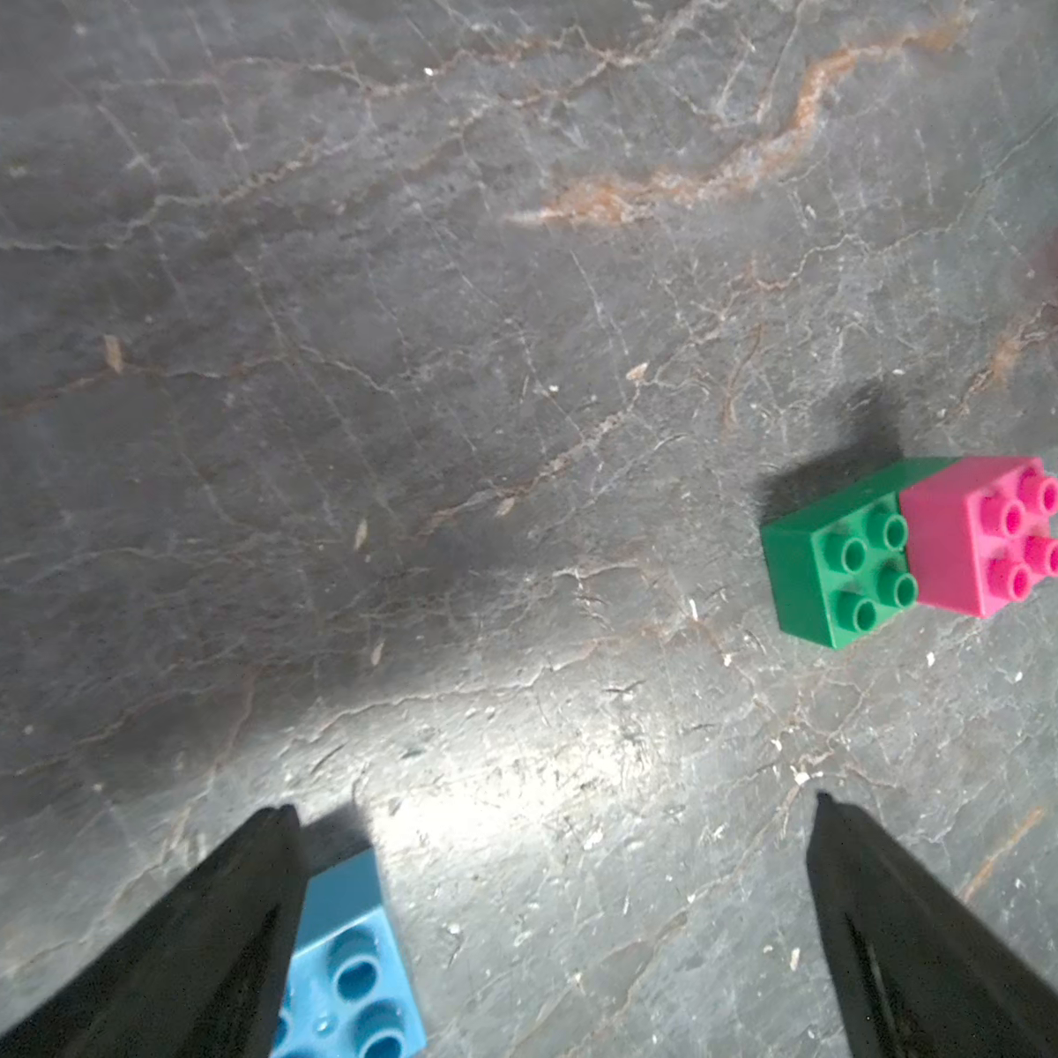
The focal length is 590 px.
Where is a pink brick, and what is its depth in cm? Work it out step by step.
Location: (981, 545)
Edges: (975, 456), (995, 612)
Span in pixels = √((995 − 975)² + (612 − 456)²) = 157 px
Physical span ≈ 4.0 cm
Distance = focal length × physical span ÷ span in pixels = 590 × 4.0 ÷ 157 = 15.0 cm
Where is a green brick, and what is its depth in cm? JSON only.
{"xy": [840, 575], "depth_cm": 15.5}
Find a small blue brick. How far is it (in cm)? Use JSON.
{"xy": [346, 1016], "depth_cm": 11.2}
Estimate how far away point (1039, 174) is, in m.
0.209
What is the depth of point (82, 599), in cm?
10.7
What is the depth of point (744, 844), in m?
0.173
